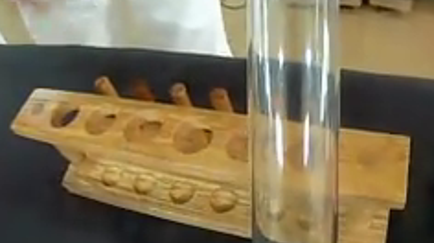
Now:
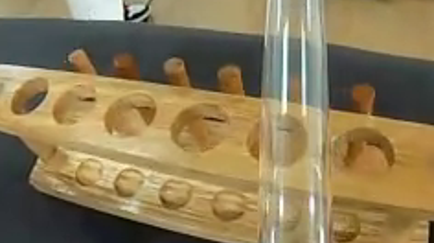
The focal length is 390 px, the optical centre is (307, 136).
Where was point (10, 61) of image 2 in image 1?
[46, 86]
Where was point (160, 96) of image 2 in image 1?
[167, 113]
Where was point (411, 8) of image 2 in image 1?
[423, 22]
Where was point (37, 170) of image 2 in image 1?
[69, 173]
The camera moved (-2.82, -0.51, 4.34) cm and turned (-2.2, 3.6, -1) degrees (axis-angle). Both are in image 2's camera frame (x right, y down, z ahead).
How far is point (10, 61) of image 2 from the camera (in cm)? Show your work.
In image 1: (46, 86)
Lens distortion: too large to triangulate
Estimated depth ≈ 27.0 cm
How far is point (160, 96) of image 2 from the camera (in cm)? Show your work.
In image 1: (167, 113)
Lens distortion: too large to triangulate
Estimated depth ≈ 14.6 cm
